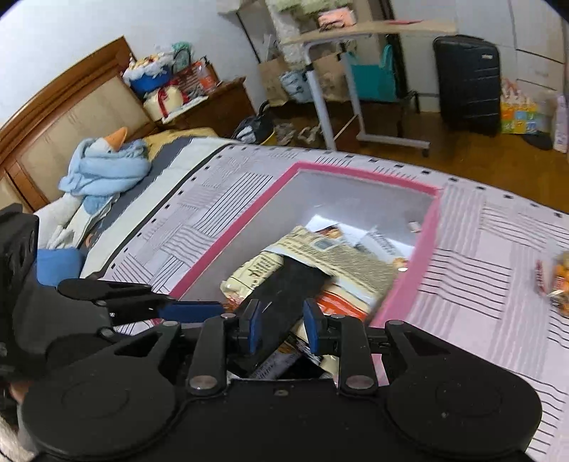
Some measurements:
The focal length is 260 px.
I'd like the distance from the camera to the spot at pixel [354, 211].
A) 250 millimeters
B) 171 millimeters
C) 365 millimeters
D) 117 millimeters
C) 365 millimeters
How much greater is the camera distance to the spot at pixel [280, 142] than to the spot at pixel [99, 409]?
A) 387 millimeters
B) 1440 millimeters
C) 2779 millimeters
D) 747 millimeters
B) 1440 millimeters
Depth of the spot at pixel [271, 276] from the viewer?
A) 118 millimeters
B) 539 millimeters
C) 252 millimeters
D) 1152 millimeters
C) 252 millimeters
Camera-to-spot at pixel [461, 290] range?
A) 261 millimeters
B) 66 millimeters
C) 131 millimeters
A) 261 millimeters
Where along the depth axis is the spot at pixel [414, 322], counting from the camera?
A) 263 millimeters
B) 143 millimeters
A) 263 millimeters
does the camera sit more than 740 millimeters from the spot at pixel [351, 188]
A) Yes
B) No
B) No
